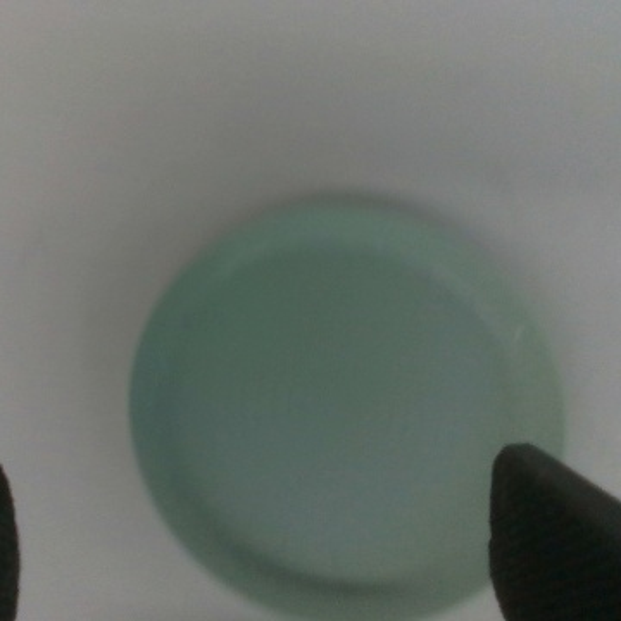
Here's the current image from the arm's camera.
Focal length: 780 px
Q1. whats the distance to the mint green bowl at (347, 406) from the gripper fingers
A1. 23.9 cm

